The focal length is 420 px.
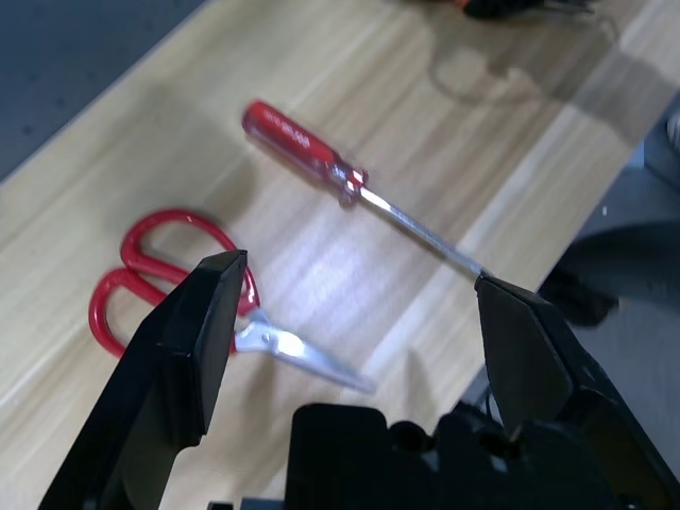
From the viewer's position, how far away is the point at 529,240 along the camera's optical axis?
0.254m

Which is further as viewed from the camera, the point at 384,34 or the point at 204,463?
the point at 384,34

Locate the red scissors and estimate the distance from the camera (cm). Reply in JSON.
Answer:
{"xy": [154, 265], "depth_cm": 24.4}

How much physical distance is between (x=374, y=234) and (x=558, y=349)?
176mm

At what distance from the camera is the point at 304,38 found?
0.949ft

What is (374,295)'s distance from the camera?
0.247 m

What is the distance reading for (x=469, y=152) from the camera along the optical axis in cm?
26.8

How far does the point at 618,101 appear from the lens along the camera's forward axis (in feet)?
0.900

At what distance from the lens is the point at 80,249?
0.836 feet

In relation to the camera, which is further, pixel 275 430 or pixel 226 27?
pixel 226 27

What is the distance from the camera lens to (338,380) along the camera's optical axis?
0.233 m

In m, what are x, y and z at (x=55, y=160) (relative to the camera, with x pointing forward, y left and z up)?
(0.269, 0.182, 0.064)

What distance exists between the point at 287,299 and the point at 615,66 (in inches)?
10.72

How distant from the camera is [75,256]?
0.832ft

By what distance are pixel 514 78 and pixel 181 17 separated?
22.7 cm

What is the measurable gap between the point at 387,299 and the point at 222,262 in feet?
0.495

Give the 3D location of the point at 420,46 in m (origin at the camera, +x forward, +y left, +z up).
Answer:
(0.287, -0.058, 0.148)

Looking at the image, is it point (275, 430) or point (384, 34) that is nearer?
point (275, 430)
